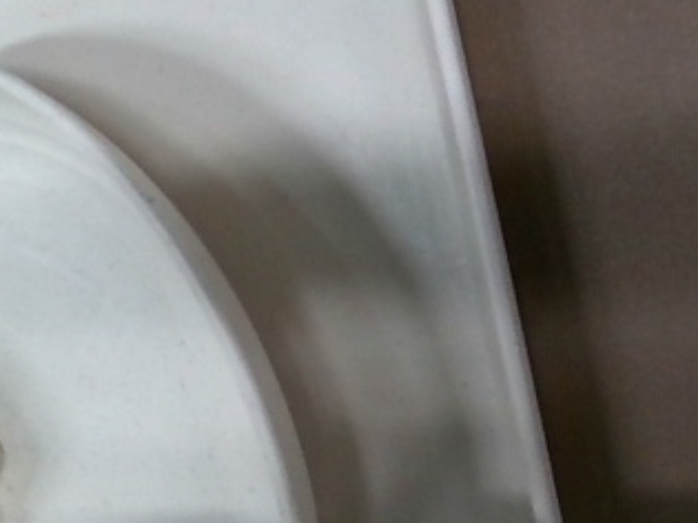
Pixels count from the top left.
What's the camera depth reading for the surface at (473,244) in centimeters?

15.0 cm

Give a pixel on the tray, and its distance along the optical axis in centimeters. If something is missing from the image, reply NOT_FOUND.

(326,1), 15.7 cm

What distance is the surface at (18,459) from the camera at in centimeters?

19.7 cm

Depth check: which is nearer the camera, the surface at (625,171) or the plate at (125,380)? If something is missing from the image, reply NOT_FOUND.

the surface at (625,171)

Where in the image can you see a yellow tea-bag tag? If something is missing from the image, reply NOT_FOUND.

NOT_FOUND

